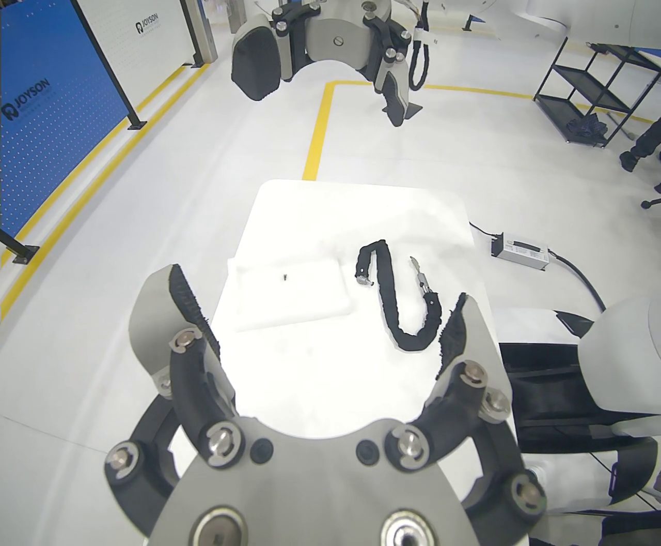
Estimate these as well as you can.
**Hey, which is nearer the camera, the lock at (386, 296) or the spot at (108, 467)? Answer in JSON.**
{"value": "spot at (108, 467)"}

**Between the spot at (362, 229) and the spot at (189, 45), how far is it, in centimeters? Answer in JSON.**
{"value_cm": 377.3}

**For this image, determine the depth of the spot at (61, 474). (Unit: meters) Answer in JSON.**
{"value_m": 0.835}

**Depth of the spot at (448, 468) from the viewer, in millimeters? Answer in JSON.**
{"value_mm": 386}

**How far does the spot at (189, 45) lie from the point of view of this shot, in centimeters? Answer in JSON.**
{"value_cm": 276.4}

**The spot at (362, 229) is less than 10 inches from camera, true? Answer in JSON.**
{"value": false}

